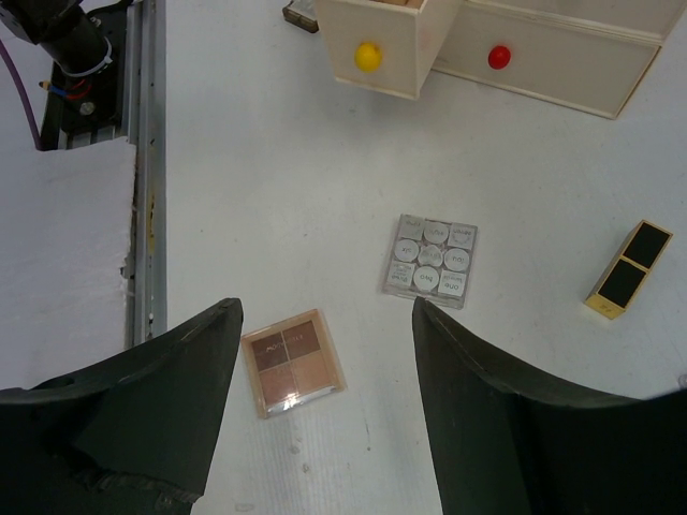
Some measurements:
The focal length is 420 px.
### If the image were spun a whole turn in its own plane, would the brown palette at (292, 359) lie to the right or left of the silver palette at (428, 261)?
left

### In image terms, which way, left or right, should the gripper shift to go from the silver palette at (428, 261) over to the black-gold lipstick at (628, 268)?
right

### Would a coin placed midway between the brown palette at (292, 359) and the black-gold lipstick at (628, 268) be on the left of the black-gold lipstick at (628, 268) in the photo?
yes

